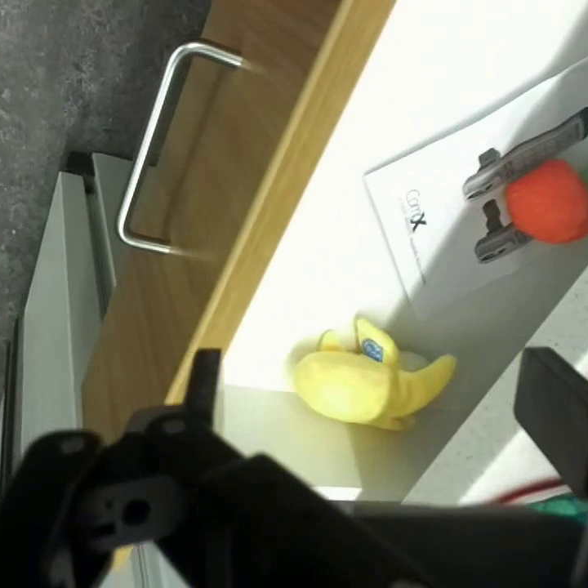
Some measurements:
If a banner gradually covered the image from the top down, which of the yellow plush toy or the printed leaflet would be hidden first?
The printed leaflet
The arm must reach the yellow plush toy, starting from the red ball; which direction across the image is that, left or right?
Left
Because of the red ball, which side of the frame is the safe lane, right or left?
Left
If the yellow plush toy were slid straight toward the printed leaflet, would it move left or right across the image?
Right
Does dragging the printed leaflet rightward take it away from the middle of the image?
Yes
